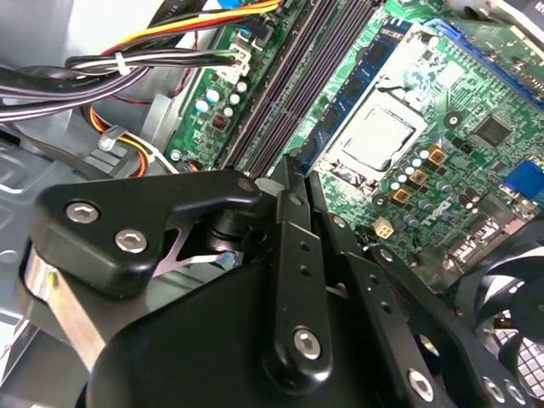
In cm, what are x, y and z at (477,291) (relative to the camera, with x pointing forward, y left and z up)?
(22.3, -13.8, -6.1)

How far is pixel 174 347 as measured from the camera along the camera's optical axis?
0.061 meters

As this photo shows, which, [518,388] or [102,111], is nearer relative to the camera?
[518,388]

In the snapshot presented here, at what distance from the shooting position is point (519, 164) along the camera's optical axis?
0.240 m

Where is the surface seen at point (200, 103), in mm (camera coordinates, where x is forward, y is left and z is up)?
(208, 44, 61)

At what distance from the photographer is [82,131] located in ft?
0.673

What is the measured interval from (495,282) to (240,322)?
0.217m

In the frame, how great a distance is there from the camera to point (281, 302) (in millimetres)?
72

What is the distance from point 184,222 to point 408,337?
0.065 metres

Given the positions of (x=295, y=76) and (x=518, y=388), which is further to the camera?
(x=295, y=76)

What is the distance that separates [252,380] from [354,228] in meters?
0.221

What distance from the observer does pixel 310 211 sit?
13.6 centimetres

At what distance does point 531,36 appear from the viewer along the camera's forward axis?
0.133m

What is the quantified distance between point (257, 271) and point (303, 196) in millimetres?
54

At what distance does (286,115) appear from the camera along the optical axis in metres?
0.216

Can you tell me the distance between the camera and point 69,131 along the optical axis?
197mm

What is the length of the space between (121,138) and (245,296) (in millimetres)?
163

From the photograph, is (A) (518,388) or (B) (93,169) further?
(B) (93,169)

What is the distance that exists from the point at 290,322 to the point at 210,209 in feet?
0.154

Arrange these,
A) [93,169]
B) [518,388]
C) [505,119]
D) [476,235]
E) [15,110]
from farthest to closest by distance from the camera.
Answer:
[476,235] > [505,119] > [93,169] > [15,110] > [518,388]

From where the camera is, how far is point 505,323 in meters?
0.206

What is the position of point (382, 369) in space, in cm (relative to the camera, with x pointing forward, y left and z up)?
(6.9, -2.3, -3.5)

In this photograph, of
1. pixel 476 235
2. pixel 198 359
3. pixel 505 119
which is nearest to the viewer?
pixel 198 359
